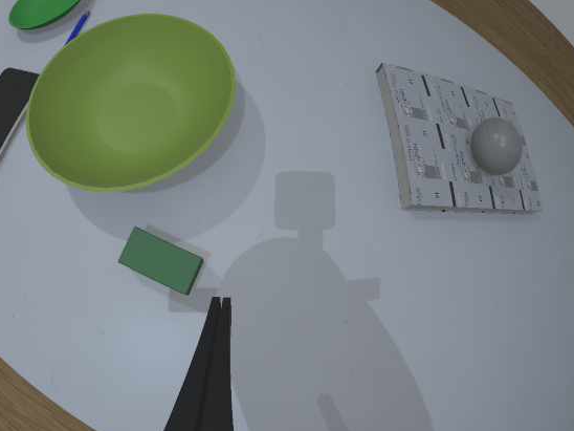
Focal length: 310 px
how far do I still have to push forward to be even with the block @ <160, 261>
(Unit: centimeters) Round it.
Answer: 9
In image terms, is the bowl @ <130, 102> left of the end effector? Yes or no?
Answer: Yes
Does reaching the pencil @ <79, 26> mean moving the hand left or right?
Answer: left
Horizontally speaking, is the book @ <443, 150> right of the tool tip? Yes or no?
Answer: Yes
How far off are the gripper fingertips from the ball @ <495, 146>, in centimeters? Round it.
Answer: 27
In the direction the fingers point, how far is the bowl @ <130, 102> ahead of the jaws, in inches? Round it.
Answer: 6
